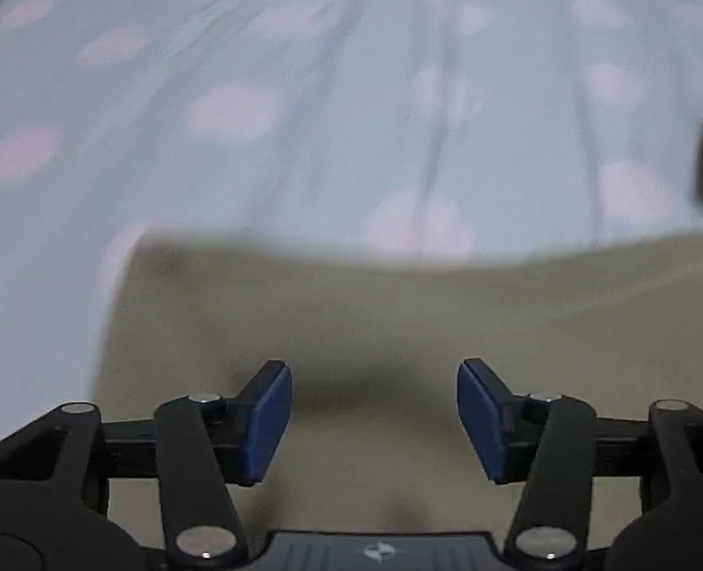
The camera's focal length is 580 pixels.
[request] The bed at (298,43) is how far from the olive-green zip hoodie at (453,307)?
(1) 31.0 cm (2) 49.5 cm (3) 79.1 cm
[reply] 1
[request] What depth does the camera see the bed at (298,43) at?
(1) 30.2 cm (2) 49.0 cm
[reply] 2
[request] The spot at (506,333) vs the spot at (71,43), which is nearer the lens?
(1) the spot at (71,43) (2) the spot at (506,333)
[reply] 2
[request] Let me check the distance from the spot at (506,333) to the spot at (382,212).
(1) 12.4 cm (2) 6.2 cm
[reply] 1
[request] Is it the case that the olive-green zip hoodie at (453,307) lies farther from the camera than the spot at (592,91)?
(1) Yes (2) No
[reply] 2
